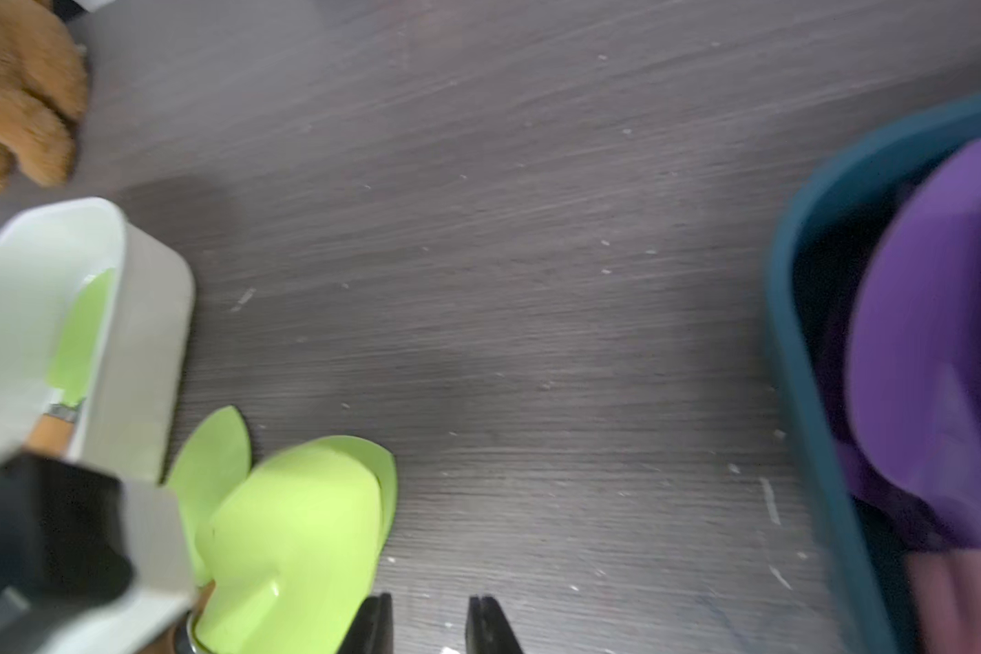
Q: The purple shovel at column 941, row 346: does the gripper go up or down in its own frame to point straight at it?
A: Up
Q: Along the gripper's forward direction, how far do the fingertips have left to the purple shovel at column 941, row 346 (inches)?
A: 2.6 inches
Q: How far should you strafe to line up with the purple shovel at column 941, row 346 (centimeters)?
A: Right 15.1 centimeters
